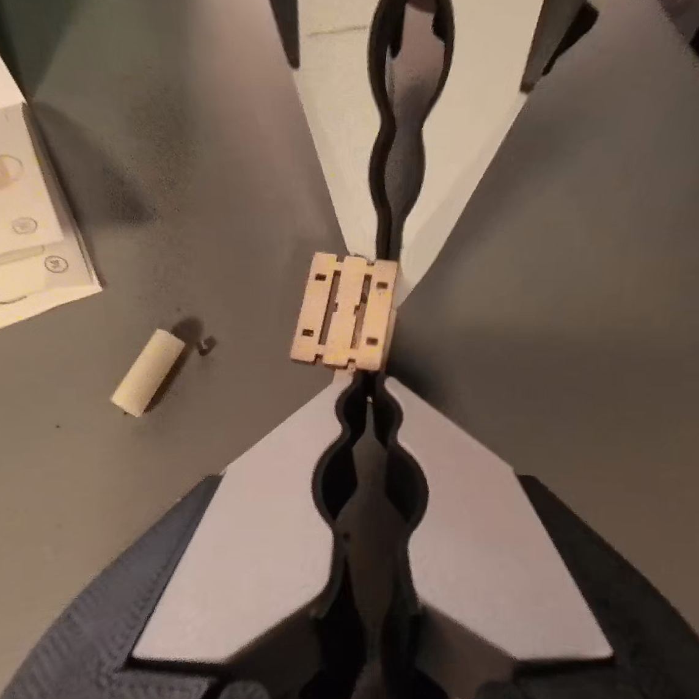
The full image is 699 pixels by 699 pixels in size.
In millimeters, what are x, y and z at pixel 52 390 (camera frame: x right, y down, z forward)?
(-93, 15, 160)

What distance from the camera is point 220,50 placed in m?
0.229

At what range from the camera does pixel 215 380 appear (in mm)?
163

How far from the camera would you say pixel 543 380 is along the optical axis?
165mm

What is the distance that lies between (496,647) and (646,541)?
4.42 inches

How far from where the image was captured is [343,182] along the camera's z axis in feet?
0.492

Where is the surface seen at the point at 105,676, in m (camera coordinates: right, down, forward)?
(-0.031, 0.042, 0.057)

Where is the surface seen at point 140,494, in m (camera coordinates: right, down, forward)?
(-0.062, 0.045, 0.145)

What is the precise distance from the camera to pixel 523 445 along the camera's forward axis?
6.08 inches

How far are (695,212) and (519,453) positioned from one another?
127mm

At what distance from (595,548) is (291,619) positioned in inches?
1.97

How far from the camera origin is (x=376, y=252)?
153 millimetres

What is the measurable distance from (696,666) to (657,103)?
23.8 cm

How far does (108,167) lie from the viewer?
0.201 metres

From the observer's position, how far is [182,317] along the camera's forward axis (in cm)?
17.3

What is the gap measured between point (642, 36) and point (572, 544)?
0.257 m

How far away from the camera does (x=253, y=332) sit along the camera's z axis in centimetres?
17.1
